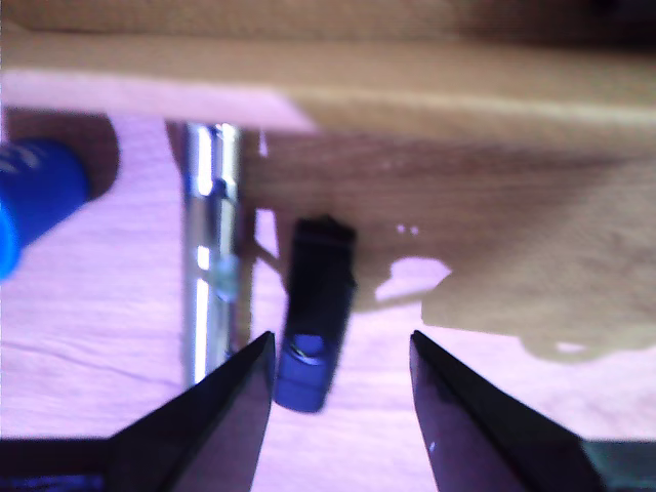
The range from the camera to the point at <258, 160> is 5.4 in.
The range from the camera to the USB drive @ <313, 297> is 5.5 in.
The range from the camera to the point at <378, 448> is 6.8 in.
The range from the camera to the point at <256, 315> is 6.3 in.
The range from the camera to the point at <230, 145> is 4.8 in.
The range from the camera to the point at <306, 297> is 5.5 in.
